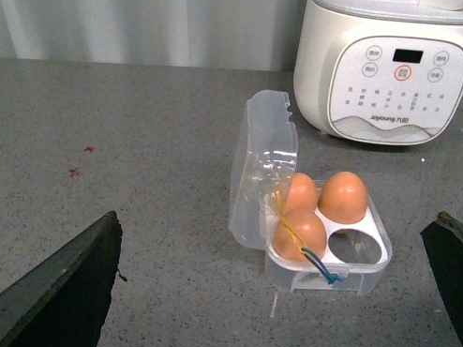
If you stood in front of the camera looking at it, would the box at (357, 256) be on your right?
no
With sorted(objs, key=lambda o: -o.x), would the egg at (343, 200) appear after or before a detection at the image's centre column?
before
